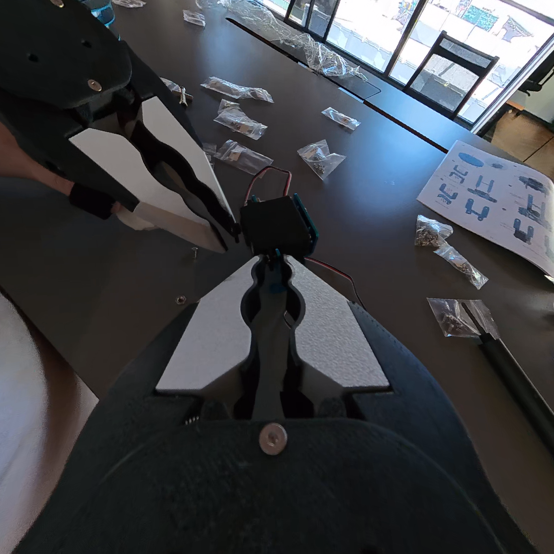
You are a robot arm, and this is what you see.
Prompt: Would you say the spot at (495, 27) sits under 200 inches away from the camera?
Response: yep

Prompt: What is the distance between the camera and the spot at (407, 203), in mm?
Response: 313 millimetres

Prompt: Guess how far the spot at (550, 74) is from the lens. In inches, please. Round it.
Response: 105 inches

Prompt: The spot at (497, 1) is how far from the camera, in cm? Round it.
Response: 208 centimetres

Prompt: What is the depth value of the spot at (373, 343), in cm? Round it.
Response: 8 centimetres

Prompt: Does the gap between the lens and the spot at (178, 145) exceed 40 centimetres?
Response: nope

